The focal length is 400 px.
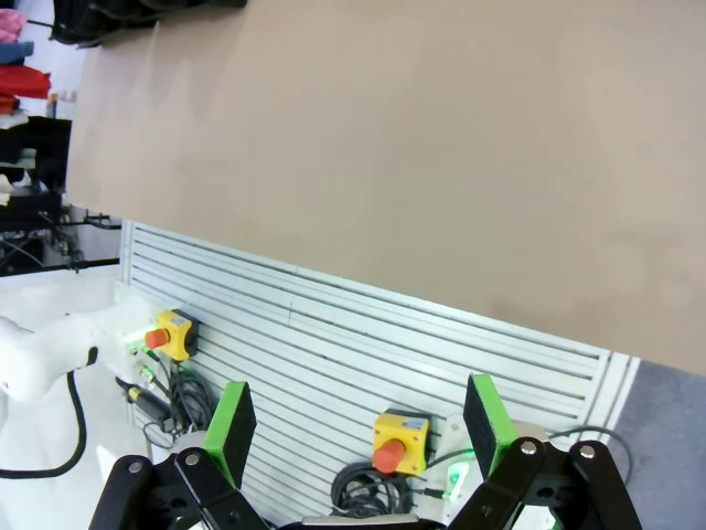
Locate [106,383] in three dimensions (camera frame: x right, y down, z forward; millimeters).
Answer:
(-724, 327, 989)

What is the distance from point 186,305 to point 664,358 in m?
0.807

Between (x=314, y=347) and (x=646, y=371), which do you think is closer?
(x=314, y=347)

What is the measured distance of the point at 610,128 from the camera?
0.305 m

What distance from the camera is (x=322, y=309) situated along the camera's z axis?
62.9cm

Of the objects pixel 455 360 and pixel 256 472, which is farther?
pixel 256 472

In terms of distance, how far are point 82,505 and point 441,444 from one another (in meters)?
1.512

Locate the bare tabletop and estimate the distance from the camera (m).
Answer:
[420, 155], 0.393 m

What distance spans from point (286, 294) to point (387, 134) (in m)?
0.345

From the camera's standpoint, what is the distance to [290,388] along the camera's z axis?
68.0 centimetres

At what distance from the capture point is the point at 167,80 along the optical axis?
55.2 cm

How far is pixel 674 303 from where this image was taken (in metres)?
0.294

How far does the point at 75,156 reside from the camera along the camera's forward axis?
28.15 inches

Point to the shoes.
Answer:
(121, 12)

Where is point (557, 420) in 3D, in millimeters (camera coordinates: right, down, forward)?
(284, 205, 480)

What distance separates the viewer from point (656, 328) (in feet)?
1.001

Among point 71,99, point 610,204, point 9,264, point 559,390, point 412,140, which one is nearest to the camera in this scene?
point 610,204

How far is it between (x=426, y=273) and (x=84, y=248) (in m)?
2.965

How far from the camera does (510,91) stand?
344 mm
